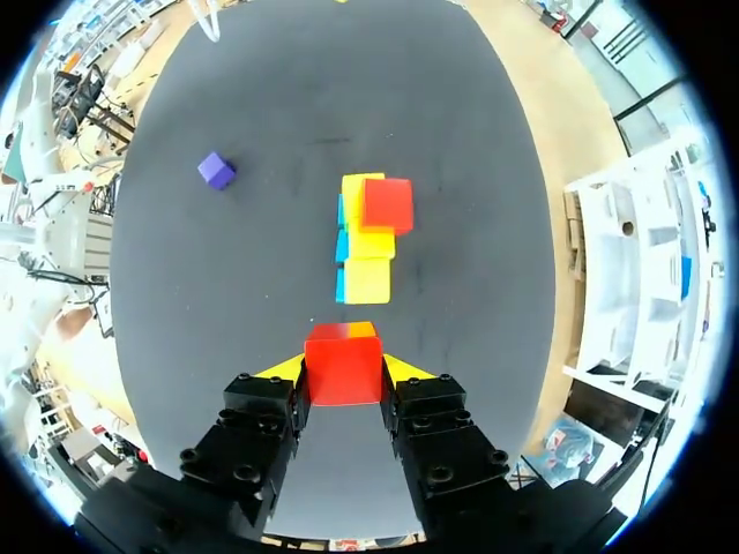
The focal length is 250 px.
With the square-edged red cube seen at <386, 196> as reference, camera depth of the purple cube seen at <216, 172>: farther.
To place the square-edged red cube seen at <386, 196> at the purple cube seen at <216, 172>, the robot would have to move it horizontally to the left in the image.
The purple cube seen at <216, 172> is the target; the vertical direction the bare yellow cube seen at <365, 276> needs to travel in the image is up.
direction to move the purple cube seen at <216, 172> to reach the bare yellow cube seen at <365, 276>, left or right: right
